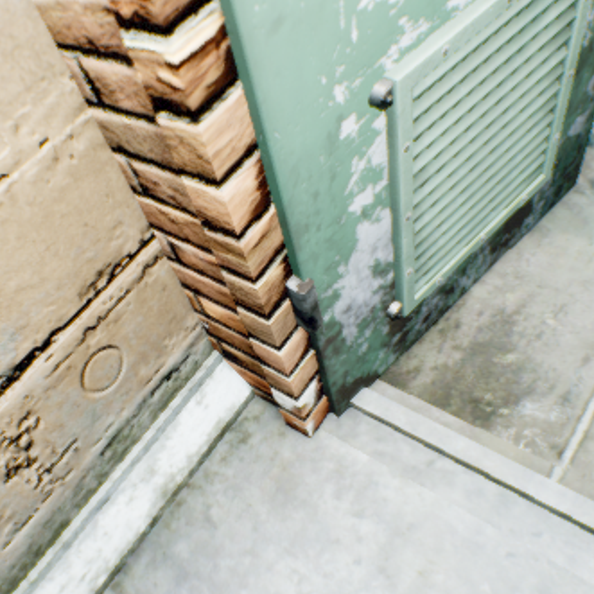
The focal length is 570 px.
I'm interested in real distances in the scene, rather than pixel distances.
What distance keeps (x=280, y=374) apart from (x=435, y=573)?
22.1 inches

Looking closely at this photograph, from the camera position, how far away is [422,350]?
64.9 inches

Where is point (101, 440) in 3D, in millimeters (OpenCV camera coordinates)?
(-462, 340, 1288)

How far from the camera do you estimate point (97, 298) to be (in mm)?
1129

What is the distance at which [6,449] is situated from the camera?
3.48 feet

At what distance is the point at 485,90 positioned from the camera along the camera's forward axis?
46.8 inches

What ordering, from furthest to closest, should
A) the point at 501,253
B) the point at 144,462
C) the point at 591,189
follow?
the point at 591,189, the point at 501,253, the point at 144,462

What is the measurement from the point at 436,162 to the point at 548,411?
71 centimetres

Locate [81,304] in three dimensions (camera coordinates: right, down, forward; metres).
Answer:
(-0.43, 0.02, 1.10)

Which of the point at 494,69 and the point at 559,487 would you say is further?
the point at 559,487

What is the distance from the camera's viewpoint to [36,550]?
1233mm

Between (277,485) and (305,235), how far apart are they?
0.74 m

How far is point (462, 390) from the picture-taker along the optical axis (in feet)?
5.10

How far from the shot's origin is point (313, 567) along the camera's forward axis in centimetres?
132

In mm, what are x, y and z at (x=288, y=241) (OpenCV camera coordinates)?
(-21, -95, 1035)

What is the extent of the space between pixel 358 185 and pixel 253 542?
889mm

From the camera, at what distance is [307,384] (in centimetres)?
138

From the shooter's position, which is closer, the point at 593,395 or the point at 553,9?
the point at 553,9

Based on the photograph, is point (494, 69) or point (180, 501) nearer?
point (494, 69)

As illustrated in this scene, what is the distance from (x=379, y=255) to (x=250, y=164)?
46 cm

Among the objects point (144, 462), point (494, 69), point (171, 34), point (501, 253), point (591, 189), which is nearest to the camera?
point (171, 34)

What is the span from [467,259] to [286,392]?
63 cm

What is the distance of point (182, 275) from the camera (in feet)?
4.21
